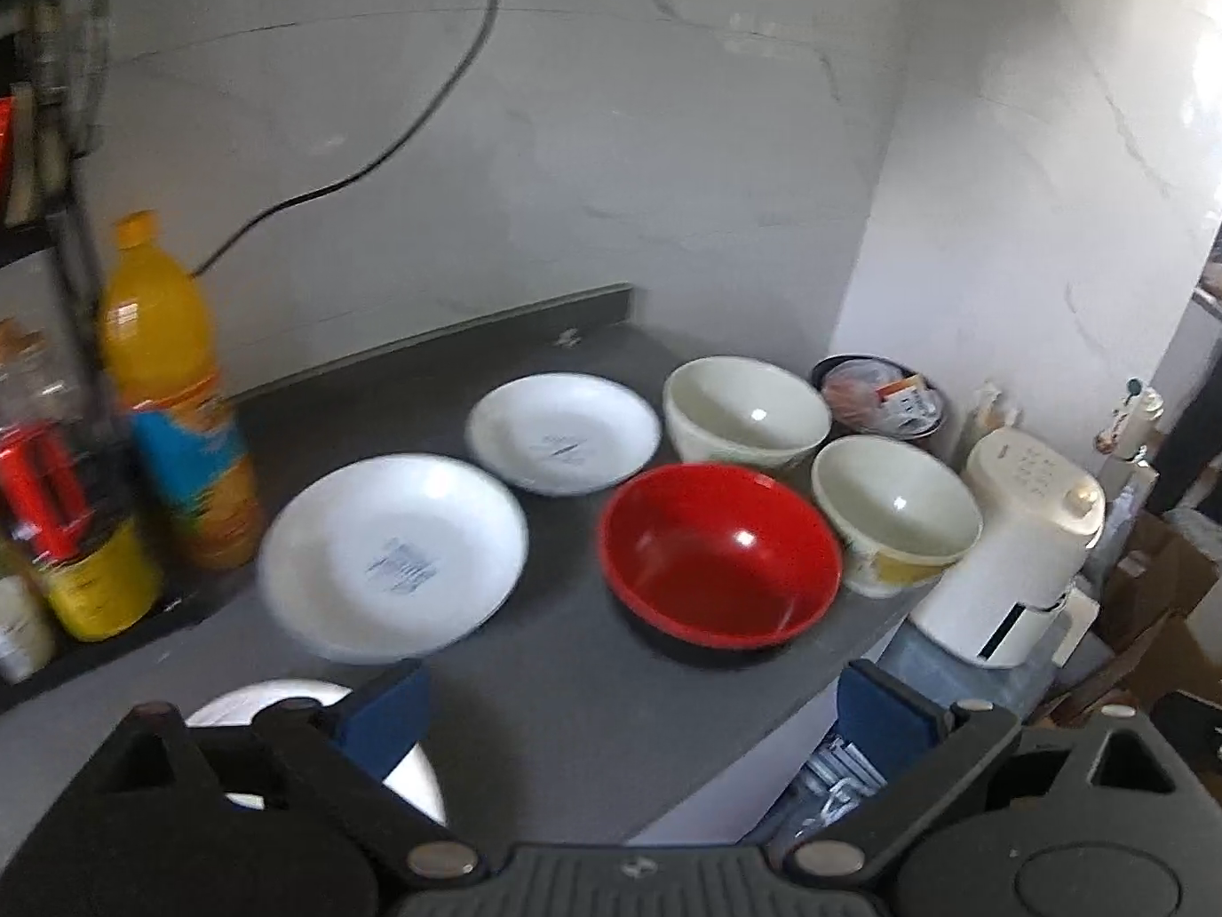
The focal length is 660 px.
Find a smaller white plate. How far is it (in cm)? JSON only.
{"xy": [566, 432], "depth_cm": 66.2}
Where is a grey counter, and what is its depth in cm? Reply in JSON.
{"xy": [573, 716], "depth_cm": 44.0}
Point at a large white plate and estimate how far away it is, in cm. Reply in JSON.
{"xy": [395, 556], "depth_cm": 51.8}
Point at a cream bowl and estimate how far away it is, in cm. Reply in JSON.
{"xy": [746, 423], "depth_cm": 68.0}
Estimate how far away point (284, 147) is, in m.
0.466
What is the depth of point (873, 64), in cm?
86.2
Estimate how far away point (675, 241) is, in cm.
85.6
